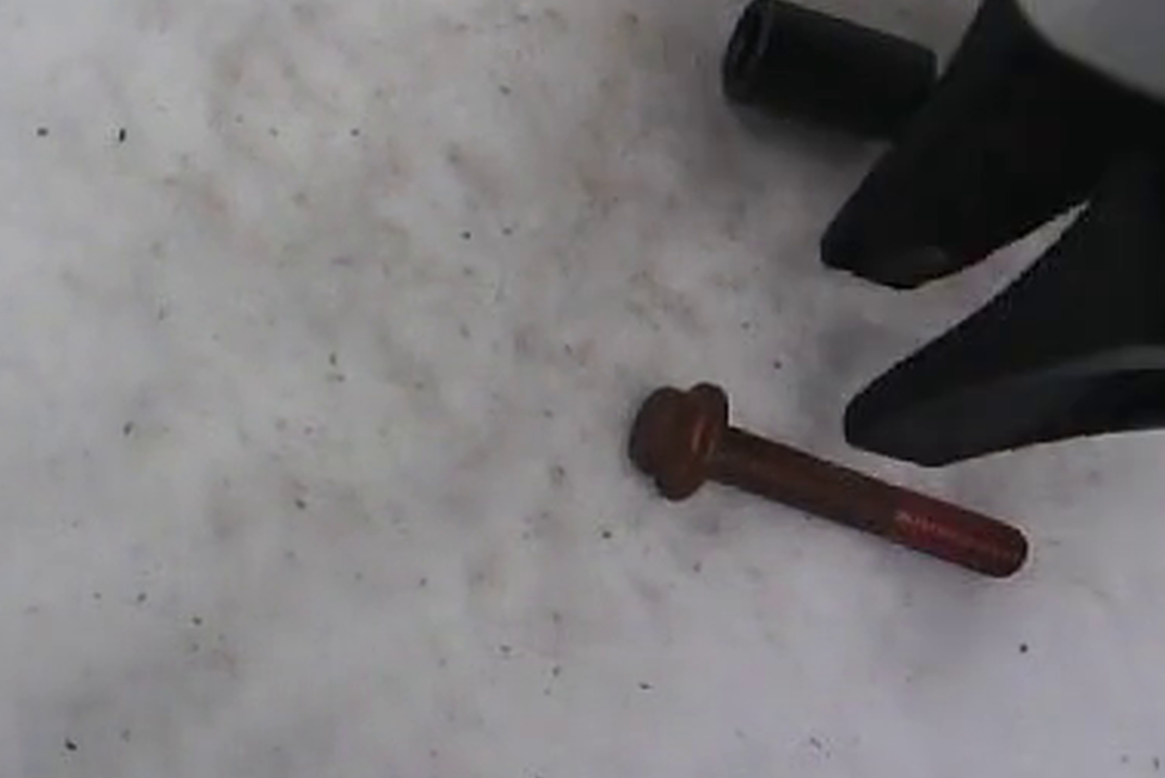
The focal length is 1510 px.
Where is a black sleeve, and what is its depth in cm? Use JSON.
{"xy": [828, 63], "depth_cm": 26.5}
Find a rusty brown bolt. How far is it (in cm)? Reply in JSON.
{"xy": [822, 481], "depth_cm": 25.7}
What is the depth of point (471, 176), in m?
0.261
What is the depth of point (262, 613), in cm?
23.7
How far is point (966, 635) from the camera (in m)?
0.269
